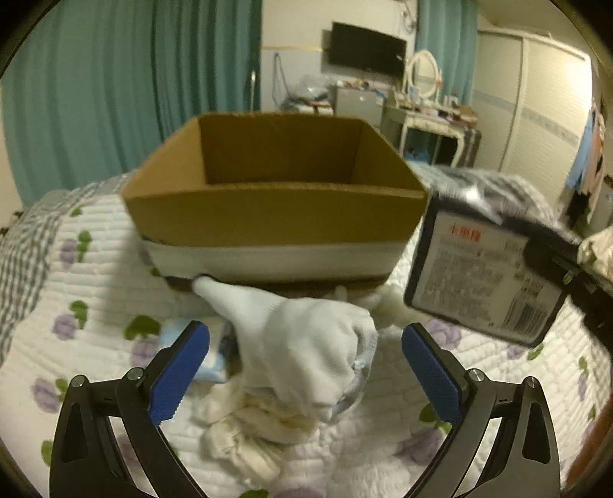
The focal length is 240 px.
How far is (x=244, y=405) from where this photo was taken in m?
0.13

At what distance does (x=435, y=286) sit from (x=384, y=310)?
3.08 inches

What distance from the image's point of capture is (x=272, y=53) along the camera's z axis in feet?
4.25

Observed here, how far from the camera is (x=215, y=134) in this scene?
24.1 centimetres

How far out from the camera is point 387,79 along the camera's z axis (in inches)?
59.51

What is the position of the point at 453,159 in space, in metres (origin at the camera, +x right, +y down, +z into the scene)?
(1.385, -0.889, 1.734)

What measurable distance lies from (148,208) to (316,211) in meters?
0.10

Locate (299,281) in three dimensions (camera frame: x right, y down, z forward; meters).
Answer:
(-0.004, 0.020, 0.185)

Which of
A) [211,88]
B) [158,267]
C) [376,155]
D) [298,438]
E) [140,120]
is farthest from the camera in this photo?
[211,88]

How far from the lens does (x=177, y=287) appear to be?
182 mm

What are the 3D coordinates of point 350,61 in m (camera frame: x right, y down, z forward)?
(0.368, -1.537, 1.372)

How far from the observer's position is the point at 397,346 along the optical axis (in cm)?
17.8

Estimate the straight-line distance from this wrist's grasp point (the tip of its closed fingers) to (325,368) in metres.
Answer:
0.04

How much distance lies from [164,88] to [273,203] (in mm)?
2002

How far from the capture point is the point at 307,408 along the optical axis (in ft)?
0.32

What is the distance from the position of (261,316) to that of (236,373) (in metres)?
0.07

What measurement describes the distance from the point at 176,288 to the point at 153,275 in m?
0.05

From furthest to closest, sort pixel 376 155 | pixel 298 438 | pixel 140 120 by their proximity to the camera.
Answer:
pixel 140 120, pixel 376 155, pixel 298 438

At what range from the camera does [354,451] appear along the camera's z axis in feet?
0.40

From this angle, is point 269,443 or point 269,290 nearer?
point 269,443

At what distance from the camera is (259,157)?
269mm

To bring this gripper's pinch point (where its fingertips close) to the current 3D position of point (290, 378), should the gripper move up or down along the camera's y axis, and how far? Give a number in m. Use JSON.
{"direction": "down", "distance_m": 0.023}

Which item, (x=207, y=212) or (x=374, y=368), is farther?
(x=374, y=368)

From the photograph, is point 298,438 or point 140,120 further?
point 140,120

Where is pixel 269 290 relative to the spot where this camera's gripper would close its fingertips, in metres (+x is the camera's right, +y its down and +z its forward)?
(-0.029, -0.006, 0.061)

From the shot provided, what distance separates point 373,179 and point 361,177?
0.113 ft

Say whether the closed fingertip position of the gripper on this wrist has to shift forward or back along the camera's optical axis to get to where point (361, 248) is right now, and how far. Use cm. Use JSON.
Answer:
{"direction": "forward", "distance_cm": 2.9}
